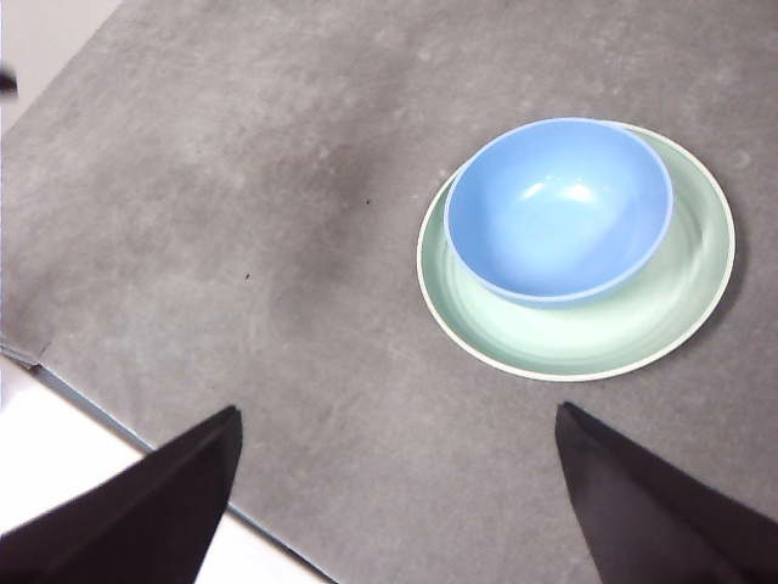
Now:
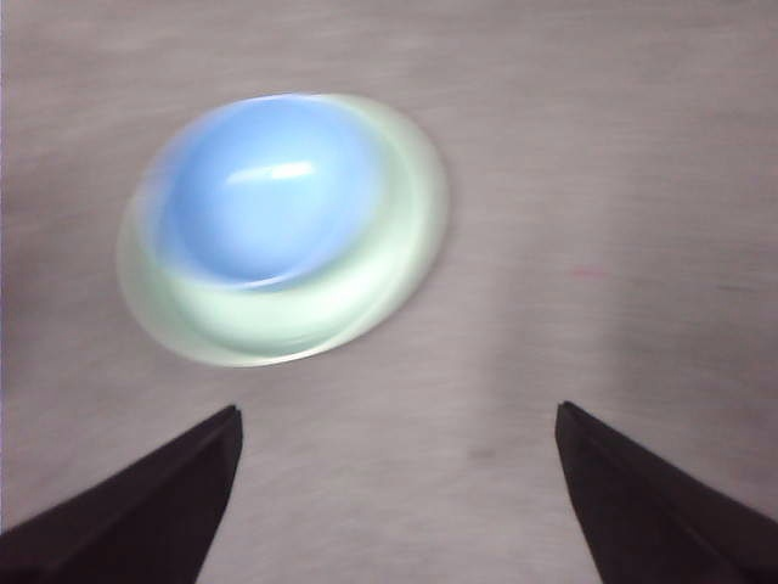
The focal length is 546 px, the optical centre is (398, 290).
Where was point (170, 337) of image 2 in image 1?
[442, 324]
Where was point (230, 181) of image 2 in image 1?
[525, 191]
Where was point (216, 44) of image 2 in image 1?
[534, 57]
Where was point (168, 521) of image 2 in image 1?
on the gripper
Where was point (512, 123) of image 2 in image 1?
out of view
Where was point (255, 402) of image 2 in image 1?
[510, 406]
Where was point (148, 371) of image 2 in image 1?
[418, 350]
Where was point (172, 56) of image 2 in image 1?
[489, 66]
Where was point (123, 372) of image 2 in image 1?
[397, 345]
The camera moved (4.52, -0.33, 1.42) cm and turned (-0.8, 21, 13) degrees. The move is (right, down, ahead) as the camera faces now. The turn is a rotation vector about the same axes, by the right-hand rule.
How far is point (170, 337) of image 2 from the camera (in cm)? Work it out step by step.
In image 1: (442, 324)
Lens distortion: small
Corrected for the turn = (442, 324) rotated by (0.8, -21, -13) degrees = (245, 330)
Disparity in x = 245 − 170 = 75 px
Pixels from centre = 245 − 398 = -153 px
Depth = (focal length × move right − pixels from centre × move ahead) / disparity = (546 × 4.52 − (-153) × 1.42) / 75 = (2467.92 − (-217.26)) / 75 = 2685.18 / 75 = 35.8 cm
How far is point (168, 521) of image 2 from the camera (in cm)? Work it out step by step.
In image 1: it moves with the camera, so can't triangulate
Depth ≈ 9.1 cm
